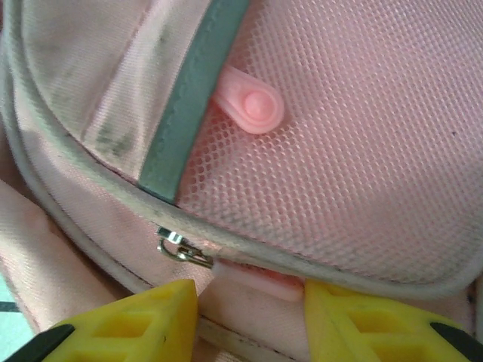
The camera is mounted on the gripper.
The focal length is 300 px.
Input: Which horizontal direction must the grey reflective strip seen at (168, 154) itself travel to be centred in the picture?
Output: right
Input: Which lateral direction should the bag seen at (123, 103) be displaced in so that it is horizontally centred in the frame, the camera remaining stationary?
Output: right
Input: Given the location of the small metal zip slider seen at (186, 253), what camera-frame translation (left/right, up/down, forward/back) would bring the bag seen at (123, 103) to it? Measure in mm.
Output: 19 to the right, then 45 down, then 0 back
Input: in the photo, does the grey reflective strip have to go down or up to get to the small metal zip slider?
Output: down
